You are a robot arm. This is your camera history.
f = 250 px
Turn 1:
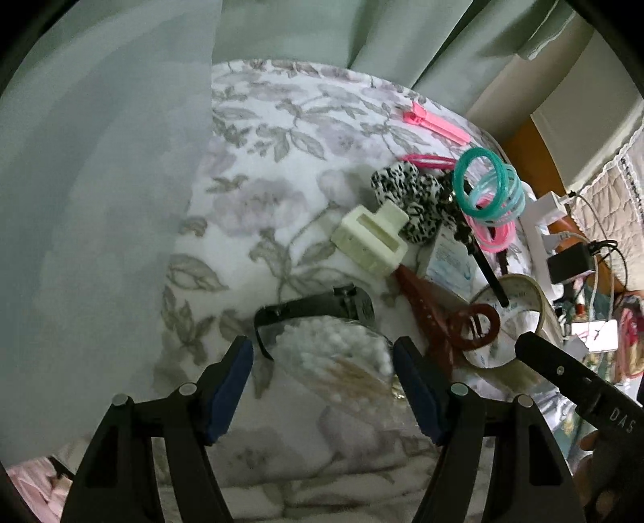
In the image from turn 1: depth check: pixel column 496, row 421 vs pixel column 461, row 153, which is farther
Pixel column 461, row 153 is further away.

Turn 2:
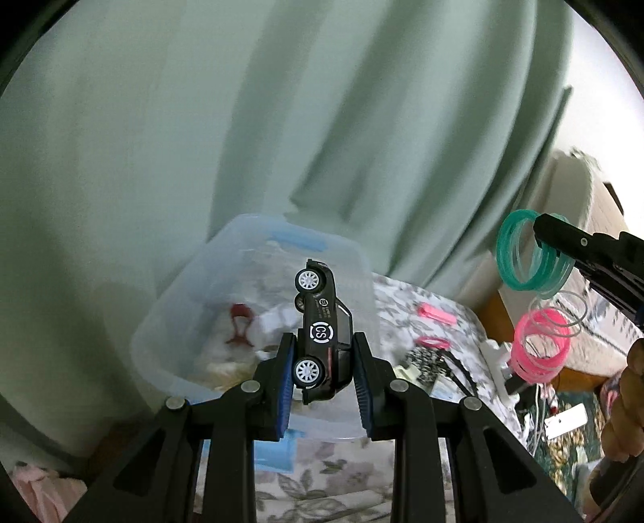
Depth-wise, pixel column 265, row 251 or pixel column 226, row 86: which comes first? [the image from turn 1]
I'd say pixel column 265, row 251.

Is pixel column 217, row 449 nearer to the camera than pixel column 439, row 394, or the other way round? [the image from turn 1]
Pixel column 439, row 394 is nearer the lens.

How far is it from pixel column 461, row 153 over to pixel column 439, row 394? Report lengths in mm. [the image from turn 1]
Looks like 357mm.

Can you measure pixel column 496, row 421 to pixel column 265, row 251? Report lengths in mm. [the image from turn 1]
Approximately 172mm.

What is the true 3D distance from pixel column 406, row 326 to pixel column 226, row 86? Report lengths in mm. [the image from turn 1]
They're about 360mm apart.

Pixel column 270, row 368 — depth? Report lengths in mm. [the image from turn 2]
The camera is 92mm from pixel column 270, row 368.

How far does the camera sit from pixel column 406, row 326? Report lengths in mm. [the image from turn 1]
Maybe 181mm.

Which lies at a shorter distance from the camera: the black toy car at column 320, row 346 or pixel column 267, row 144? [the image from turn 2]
The black toy car at column 320, row 346 is the nearer one.

